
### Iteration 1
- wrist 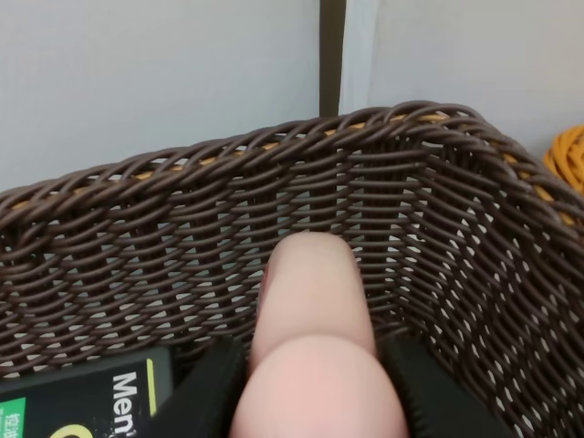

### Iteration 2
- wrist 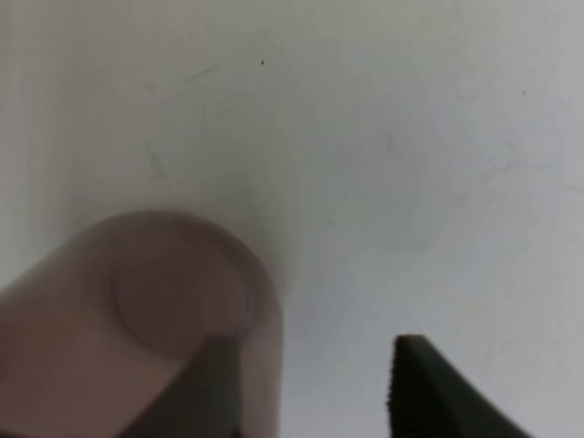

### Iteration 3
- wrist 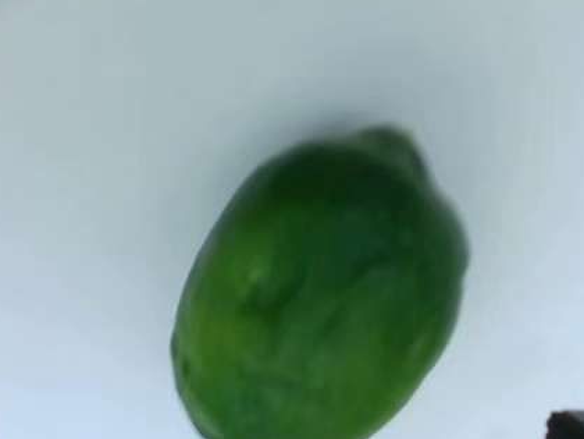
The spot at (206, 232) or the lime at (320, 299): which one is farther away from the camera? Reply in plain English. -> Of the spot at (206, 232) and the lime at (320, 299), the one farther from the camera is the spot at (206, 232).
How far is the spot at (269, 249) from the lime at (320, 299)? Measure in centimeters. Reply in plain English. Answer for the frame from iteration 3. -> A string stretched from the spot at (269, 249) to the lime at (320, 299) would measure 1.6 centimeters.
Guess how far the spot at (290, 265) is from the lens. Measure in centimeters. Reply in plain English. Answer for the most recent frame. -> The z-distance from the camera to the spot at (290, 265) is 18.3 centimeters.
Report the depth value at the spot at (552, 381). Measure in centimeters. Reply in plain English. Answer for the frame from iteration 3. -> The z-distance from the camera to the spot at (552, 381) is 23.0 centimeters.
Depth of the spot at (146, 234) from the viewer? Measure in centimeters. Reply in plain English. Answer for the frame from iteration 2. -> The camera sees the spot at (146, 234) at a depth of 16.7 centimeters.
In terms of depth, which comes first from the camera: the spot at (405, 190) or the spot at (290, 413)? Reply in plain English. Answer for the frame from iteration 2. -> Checking the spot at (405, 190) against the spot at (290, 413), the one with less depth is the spot at (405, 190).
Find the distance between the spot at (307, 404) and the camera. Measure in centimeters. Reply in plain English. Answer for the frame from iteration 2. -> Relative to the camera, the spot at (307, 404) sits at a depth of 17.6 centimeters.
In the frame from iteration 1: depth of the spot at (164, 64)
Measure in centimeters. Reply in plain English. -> Relative to the camera, the spot at (164, 64) sits at a depth of 35.3 centimeters.
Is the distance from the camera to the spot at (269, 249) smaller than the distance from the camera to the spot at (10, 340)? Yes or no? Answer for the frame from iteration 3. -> yes
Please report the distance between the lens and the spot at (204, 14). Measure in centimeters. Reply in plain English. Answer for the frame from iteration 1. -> The distance between the lens and the spot at (204, 14) is 33.7 centimeters.
